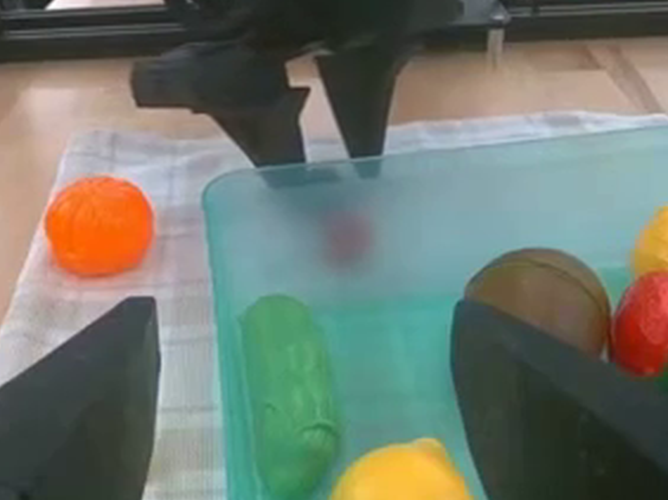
What's the minimum gripper opening that fits around the orange at column 98, row 221?
That'd be about 51 mm.
How far should the jaws open to grab the green vegetable at column 297, row 430?
That'd be about 29 mm.
Distance from camera: which is greater, the orange at column 98, row 221 or the green vegetable at column 297, row 430?
That would be the orange.
